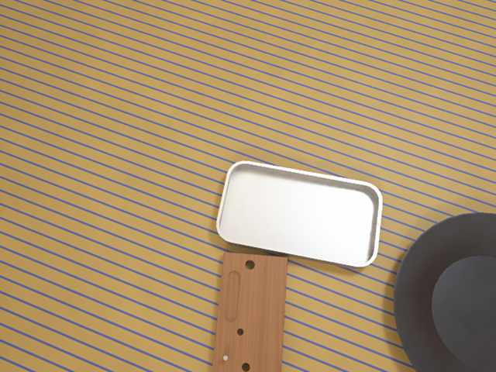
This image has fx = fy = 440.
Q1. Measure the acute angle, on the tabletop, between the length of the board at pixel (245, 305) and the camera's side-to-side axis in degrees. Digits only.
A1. 85

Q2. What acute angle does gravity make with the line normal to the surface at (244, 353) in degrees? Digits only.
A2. 0

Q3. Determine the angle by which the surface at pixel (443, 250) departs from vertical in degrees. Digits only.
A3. 70

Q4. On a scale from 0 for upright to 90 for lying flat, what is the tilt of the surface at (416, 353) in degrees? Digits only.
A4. 71

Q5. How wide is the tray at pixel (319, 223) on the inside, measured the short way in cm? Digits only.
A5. 9

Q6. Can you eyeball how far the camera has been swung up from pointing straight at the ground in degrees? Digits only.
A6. 18

